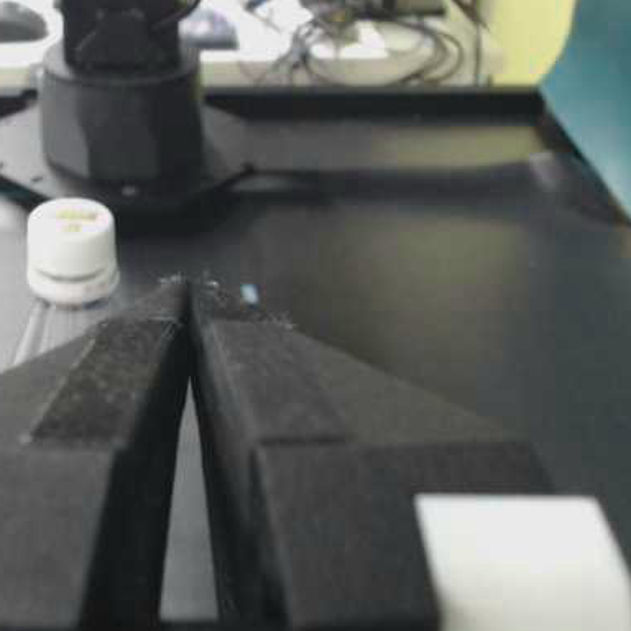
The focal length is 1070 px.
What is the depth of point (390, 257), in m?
0.734
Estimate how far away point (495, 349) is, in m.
0.634
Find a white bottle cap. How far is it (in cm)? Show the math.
Pixel: (73, 258)
Endpoints: (73, 199), (73, 304)
Size in the image = 304 - 199 = 105 px
Actual size ≈ 3.8 cm
Depth = focal length × actual size / size in the image = 1070 × 3.8 / 105 = 38.7 cm
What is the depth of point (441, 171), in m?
0.854
